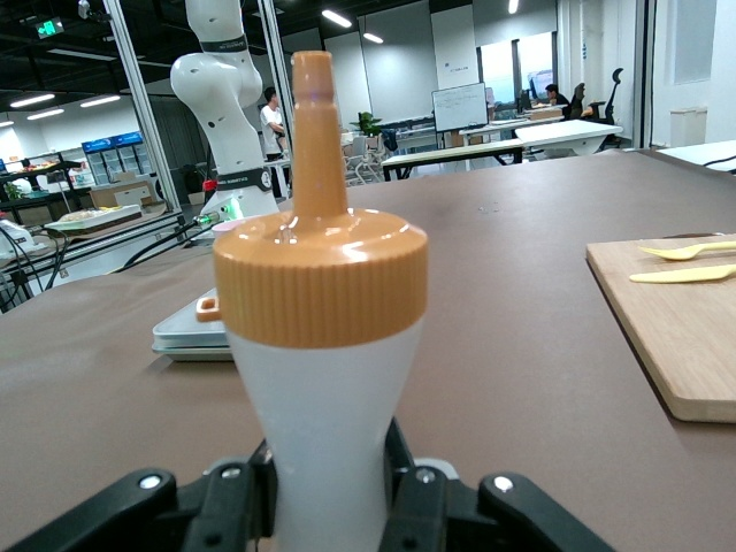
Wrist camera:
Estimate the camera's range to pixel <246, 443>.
roughly 30.9 cm

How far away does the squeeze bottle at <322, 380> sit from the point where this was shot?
roughly 9.6 cm

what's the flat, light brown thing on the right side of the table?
a wooden cutting board

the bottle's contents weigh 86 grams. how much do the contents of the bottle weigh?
the bottle's contents weigh 86 grams.

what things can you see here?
there's a squeeze bottle, a black gripper, a wooden board with a yellow fork and knife, a white robot arm, a whiteboard, desks and a couple of people.

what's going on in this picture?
a black gripper is holding a squeeze bottle over a brown table, with a white robot arm and an office-like space in the background.

